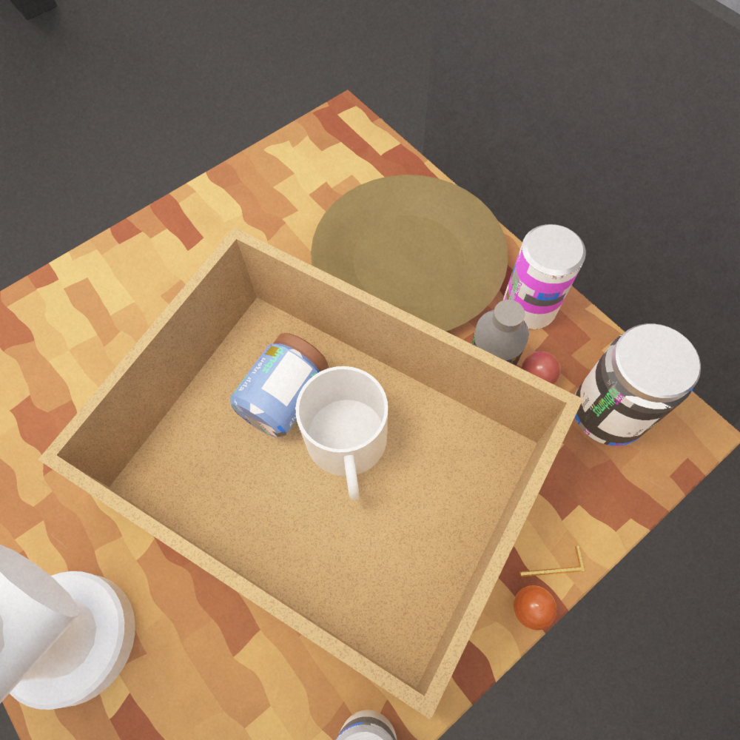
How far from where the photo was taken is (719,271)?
786 millimetres

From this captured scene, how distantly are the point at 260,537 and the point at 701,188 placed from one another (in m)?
0.662

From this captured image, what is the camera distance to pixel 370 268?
2.503 feet

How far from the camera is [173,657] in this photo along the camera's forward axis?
1.902 ft

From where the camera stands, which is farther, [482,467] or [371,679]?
[482,467]

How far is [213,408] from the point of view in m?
0.686

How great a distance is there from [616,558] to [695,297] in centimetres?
42.8

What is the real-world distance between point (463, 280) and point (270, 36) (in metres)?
1.735

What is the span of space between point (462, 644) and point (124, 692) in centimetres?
33.2

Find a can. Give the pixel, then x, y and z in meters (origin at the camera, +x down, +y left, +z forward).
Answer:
(545,272), at (-0.100, -0.180, 0.619)

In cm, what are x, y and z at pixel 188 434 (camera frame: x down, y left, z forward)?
(7.3, 20.3, 67.3)

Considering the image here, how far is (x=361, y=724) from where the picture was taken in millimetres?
441

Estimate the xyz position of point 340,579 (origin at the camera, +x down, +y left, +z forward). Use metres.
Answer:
(0.210, 0.030, 0.605)

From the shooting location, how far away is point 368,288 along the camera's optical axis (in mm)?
750

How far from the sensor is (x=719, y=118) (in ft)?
2.179

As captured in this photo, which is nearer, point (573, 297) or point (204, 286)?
point (204, 286)

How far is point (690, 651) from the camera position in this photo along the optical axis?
123.5 cm

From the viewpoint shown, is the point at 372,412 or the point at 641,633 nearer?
the point at 372,412

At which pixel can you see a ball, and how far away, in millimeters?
(542, 366), 658 millimeters
